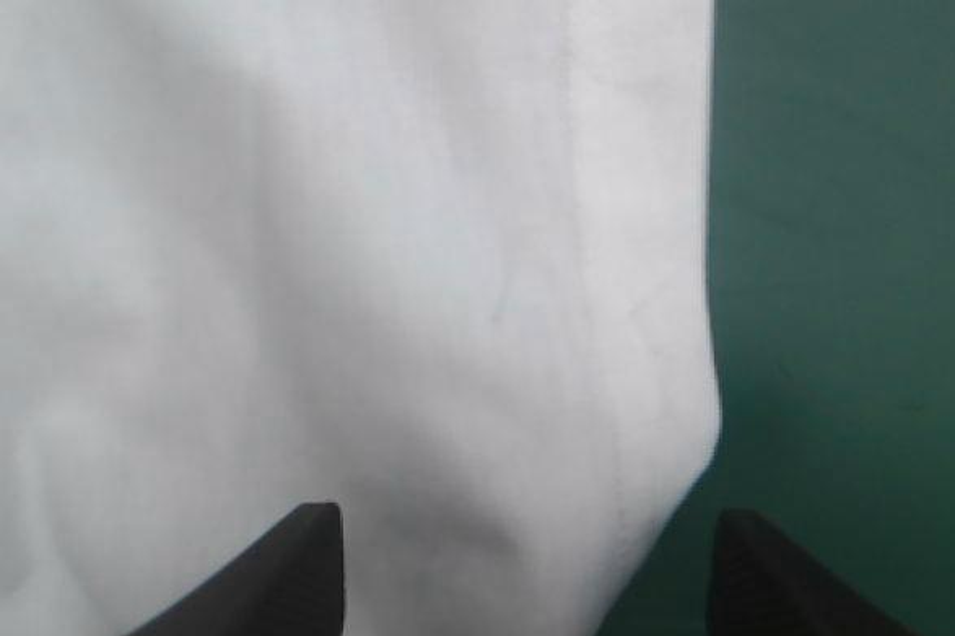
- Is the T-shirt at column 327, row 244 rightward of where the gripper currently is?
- no
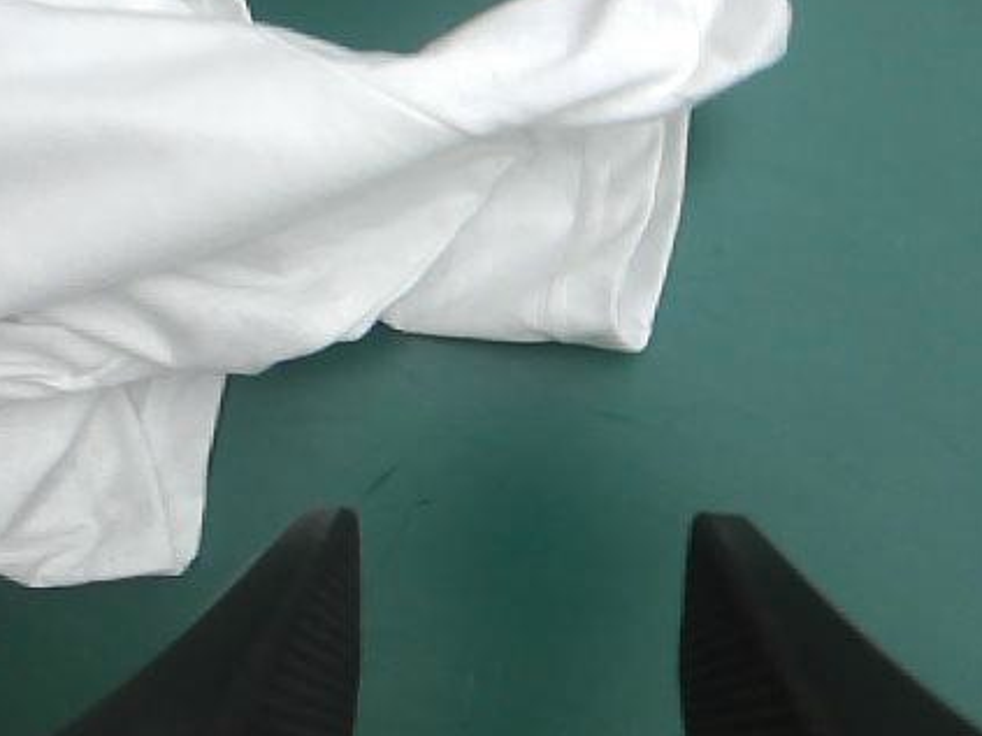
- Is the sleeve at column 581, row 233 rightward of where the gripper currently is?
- yes
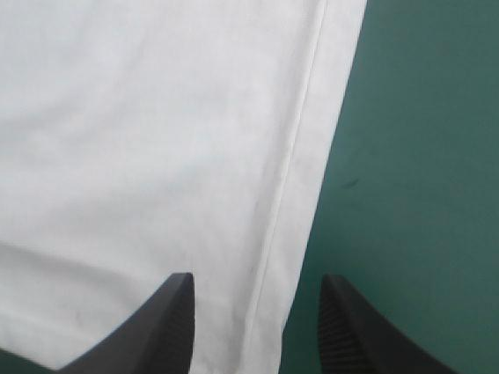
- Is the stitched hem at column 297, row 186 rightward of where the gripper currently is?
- yes
